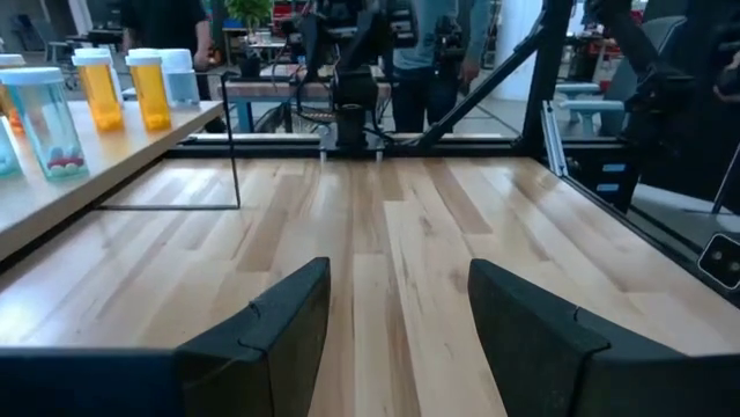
Does the white cap located at (50,79) appear on the right-hand side relative to the gripper? Yes or no?
no

Tell me whether the jaws would still fall short of the white cap located at (50,79) once pushed 20 centimeters along their axis. Yes or no?
no

